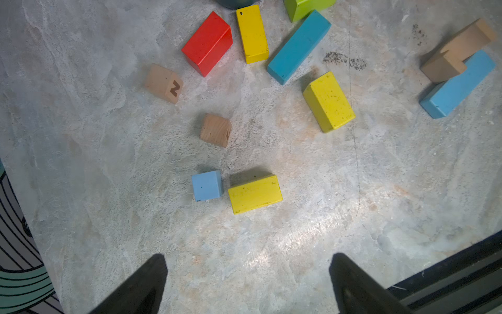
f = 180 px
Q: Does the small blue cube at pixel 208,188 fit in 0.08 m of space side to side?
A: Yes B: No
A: A
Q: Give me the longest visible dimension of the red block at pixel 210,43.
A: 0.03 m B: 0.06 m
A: B
